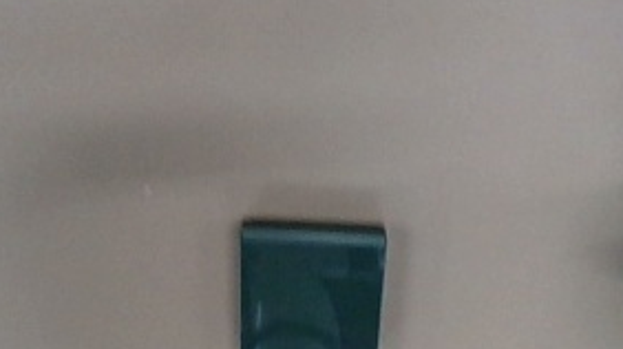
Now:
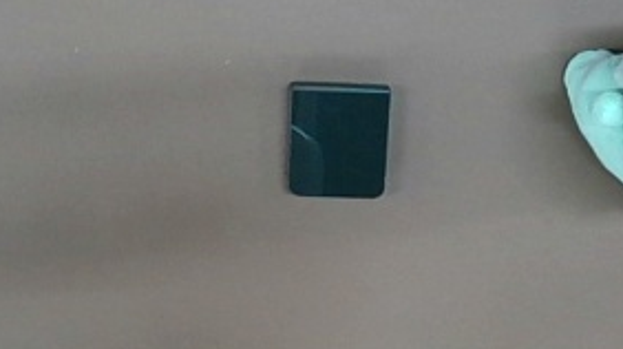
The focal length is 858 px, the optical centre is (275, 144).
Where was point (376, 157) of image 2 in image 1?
[365, 328]
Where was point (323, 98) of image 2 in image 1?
[289, 250]
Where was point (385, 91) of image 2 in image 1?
[379, 238]
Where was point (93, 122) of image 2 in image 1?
out of view
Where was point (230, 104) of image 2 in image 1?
[154, 244]
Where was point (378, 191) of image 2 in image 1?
out of view
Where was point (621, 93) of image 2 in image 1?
out of view
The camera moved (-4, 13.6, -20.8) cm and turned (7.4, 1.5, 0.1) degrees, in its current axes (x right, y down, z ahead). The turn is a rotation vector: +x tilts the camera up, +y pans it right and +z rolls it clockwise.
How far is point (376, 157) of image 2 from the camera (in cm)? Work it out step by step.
In image 1: (365, 328)
Lens distortion: small
Corrected for the turn = (365, 328) rotated by (-7.4, -1.5, -0.1) degrees = (346, 447)
Parallax in y = 447 - 157 = 290 px
Pixels from centre = 447 - 144 = 303 px
Depth = (focal length * move down - pixels from centre * move ahead) / parallax = (858 * 13.6 - 303 * (-20.8)) / 290 = (11668.8 - (-6302.4)) / 290 = 17971.2 / 290 = 62.0 cm
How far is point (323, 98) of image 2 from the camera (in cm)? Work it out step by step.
In image 1: (289, 250)
Lens distortion: small
Corrected for the turn = (289, 250) rotated by (-7.4, -1.5, -0.1) degrees = (267, 365)
Parallax in y = 365 - 98 = 267 px
Pixels from centre = 365 - 144 = 221 px
Depth = (focal length * move down - pixels from centre * move ahead) / parallax = (858 * 13.6 - 221 * (-20.8)) / 267 = (11668.8 - (-4596.8)) / 267 = 16265.6 / 267 = 60.9 cm
